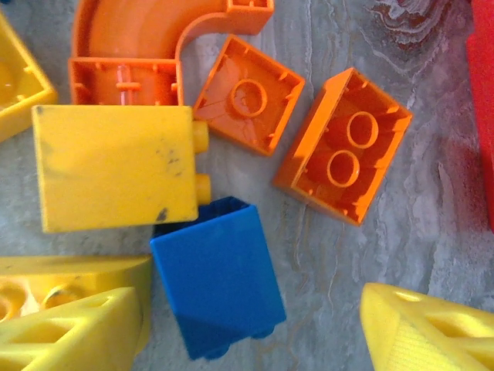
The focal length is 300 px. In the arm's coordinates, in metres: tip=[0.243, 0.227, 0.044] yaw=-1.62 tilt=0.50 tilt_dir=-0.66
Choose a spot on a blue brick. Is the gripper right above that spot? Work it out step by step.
Blue brick: pixel (216, 286)
Where the gripper would land: (251, 300)
Gap right in the picture ~ -0.011 m
Gap up in the picture ~ 0.006 m
Picture right, in the arm's axes = (cos(yaw), sin(yaw)) = (cos(-1.62), sin(-1.62)) = (-0.049, -0.999)
Picture up, in the arm's axes = (-sin(yaw), cos(yaw)) = (0.999, -0.049)
Move = gap right * picture right + gap up * picture up = -0.011 * (-0.049, -0.999) + 0.006 * (0.999, -0.049) = (0.007, 0.011) m
New position = tip + move = (0.243, 0.227) + (0.007, 0.011) = (0.250, 0.238) m
Distance to move = sqrt(0.007**2 + 0.011**2) = 0.013 m
Lined up (within 0.02 m)? 0.013 < 0.02, so yes
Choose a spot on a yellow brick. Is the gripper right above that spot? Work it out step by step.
Yellow brick: pixel (116, 167)
Where the gripper would land: (251, 300)
Gap right in the picture ~ -0.037 m
Gap up in the picture ~ 0.041 m
Picture right, in the arm's axes = (cos(yaw), sin(yaw)) = (cos(-1.62), sin(-1.62)) = (-0.049, -0.999)
Picture up, in the arm's axes = (-sin(yaw), cos(yaw)) = (0.999, -0.049)
Move = gap right * picture right + gap up * picture up = -0.037 * (-0.049, -0.999) + 0.041 * (0.999, -0.049) = (0.043, 0.035) m
New position = tip + move = (0.243, 0.227) + (0.043, 0.035) = (0.286, 0.262) m
Distance to move = sqrt(0.043**2 + 0.035**2) = 0.055 m
Lined up (within 0.02 m)? 0.055 >= 0.02, so no
